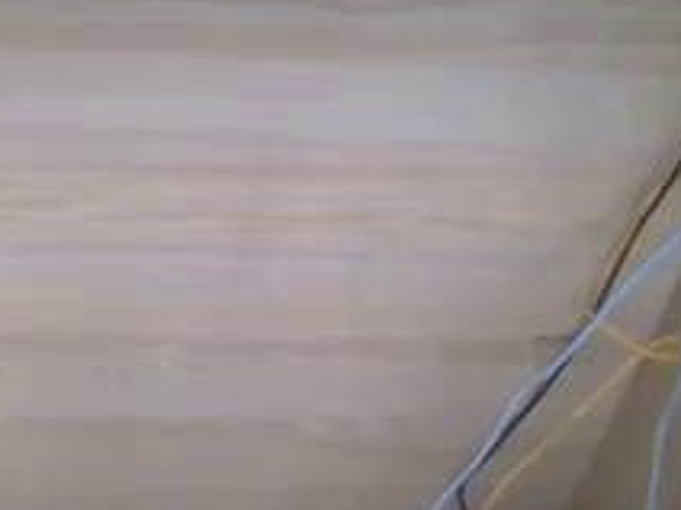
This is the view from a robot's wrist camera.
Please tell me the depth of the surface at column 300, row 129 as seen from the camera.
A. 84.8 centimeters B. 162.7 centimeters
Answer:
A. 84.8 centimeters
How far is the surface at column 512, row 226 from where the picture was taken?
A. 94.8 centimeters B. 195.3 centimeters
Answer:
A. 94.8 centimeters
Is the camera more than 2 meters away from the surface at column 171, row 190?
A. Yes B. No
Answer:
B. No
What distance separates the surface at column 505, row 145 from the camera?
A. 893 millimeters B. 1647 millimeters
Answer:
A. 893 millimeters
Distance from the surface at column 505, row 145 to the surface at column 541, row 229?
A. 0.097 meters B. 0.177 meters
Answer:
A. 0.097 meters
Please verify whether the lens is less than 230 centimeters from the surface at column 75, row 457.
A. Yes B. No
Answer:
A. Yes
